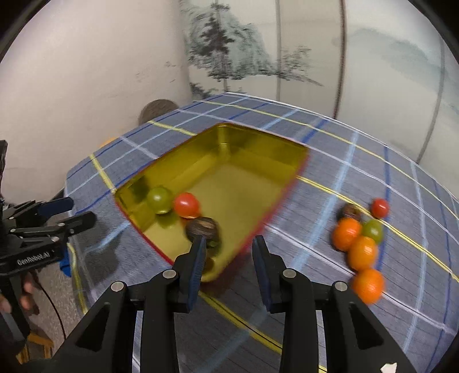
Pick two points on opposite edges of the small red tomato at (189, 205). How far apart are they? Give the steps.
Physical span ≈ 3.3 cm
Edges: (173, 205), (200, 205)
Span in the image = 200 − 173 = 27 px
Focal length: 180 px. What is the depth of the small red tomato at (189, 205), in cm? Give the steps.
Distance = focal length × physical span / span in the image = 180 × 3.3 / 27 = 22.0 cm
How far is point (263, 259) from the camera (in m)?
0.086
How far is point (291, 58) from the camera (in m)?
0.758
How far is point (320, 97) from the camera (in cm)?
72.3
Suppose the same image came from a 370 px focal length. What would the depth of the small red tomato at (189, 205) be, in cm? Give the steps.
Distance = focal length × physical span / span in the image = 370 × 3.3 / 27 = 45.2 cm
